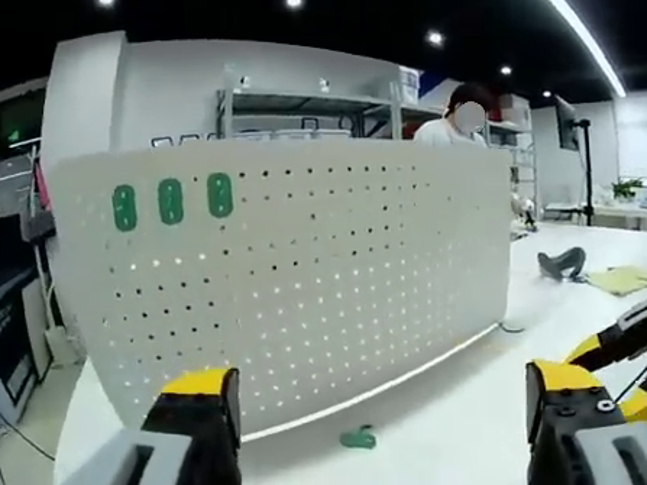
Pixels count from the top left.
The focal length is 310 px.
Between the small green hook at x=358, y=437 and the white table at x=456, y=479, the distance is 0.131 m.
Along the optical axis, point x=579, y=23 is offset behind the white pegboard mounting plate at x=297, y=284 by 1.125 m.
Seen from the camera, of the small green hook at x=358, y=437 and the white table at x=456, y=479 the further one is the small green hook.
